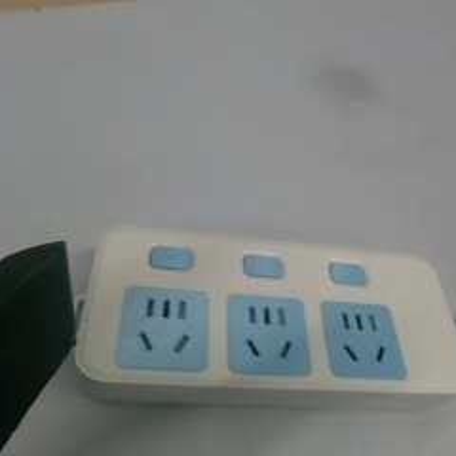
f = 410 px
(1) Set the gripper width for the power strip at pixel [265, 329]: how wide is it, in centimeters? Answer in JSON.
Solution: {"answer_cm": 7.4}
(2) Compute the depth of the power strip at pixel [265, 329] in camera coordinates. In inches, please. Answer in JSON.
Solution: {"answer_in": 6.9}
